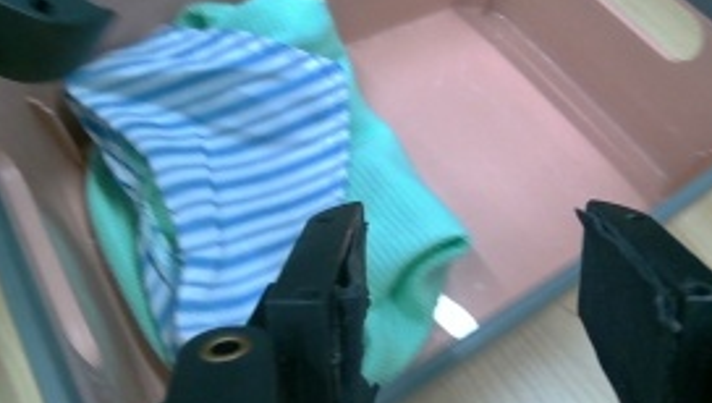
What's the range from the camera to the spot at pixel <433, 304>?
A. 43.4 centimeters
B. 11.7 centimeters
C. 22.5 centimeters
C
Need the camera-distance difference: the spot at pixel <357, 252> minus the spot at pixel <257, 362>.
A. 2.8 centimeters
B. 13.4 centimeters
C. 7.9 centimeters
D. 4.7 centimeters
A
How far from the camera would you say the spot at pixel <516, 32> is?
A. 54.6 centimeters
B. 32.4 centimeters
B
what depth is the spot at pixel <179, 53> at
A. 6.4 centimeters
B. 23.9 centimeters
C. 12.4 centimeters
B
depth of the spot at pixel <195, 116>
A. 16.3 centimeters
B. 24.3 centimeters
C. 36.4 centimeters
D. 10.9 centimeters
B
